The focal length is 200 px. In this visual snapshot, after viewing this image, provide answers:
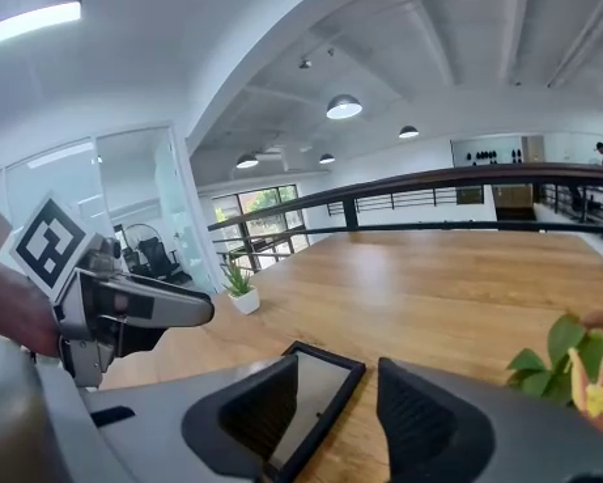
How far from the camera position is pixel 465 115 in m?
3.39

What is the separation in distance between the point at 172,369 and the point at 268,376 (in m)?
0.33

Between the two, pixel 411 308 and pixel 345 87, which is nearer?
pixel 411 308

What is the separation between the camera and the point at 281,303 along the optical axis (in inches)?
16.45

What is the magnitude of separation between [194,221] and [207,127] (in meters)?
1.11

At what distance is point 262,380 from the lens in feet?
0.25

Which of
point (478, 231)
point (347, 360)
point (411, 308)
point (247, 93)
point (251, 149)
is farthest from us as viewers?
point (251, 149)

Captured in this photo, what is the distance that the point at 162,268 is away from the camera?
359.6cm

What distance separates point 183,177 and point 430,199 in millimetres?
5566

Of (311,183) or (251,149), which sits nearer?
(251,149)

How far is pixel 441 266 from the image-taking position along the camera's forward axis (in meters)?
0.37

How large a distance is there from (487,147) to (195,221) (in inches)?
259.90

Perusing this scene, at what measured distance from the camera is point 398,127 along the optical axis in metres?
4.54

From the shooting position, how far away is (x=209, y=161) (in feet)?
14.73

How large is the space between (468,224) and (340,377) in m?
0.77

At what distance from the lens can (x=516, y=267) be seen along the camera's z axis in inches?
10.36

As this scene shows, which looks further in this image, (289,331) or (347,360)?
(289,331)

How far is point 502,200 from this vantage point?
131.92 inches

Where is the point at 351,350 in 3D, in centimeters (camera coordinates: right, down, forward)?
(6.3, 14.5, 23.3)

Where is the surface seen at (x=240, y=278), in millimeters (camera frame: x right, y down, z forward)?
(-128, 74, 403)

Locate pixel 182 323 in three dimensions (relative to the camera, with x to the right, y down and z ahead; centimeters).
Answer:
(-11.2, 7.3, 16.4)

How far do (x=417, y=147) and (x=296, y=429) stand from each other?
610.2 centimetres

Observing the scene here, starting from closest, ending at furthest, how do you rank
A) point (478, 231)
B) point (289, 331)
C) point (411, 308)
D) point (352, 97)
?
point (411, 308) → point (289, 331) → point (478, 231) → point (352, 97)
